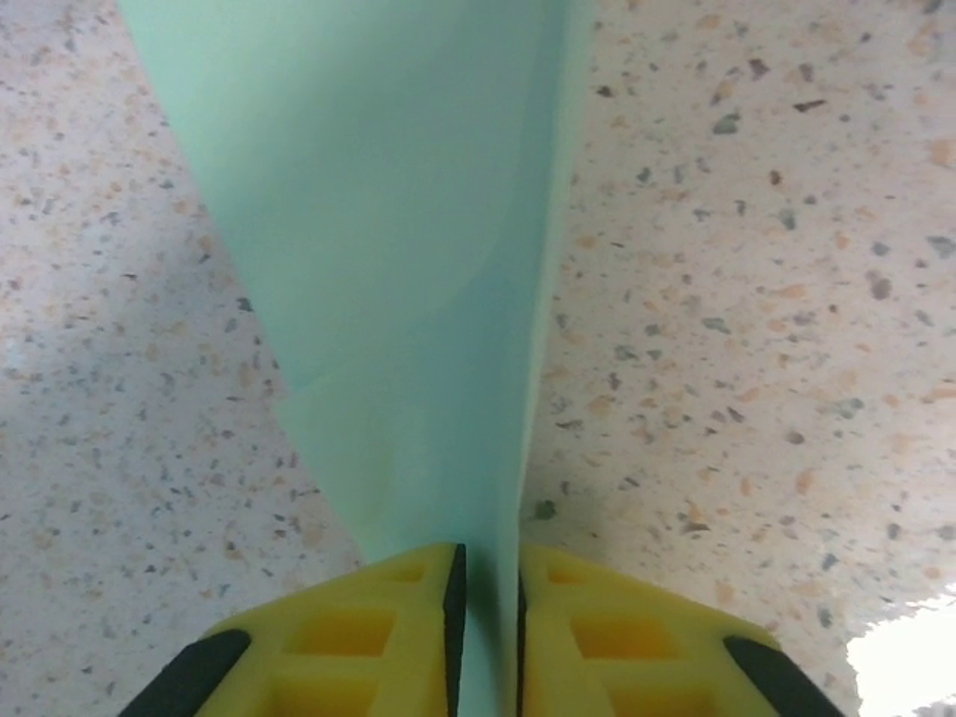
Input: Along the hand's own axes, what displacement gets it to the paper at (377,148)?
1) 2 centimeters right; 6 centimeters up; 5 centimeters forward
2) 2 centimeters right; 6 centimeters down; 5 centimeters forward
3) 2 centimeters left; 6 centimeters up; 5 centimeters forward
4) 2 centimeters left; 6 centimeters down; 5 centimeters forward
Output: 3)
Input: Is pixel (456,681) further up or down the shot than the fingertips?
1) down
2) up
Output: 1)
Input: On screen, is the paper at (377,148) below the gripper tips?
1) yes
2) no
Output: 2)
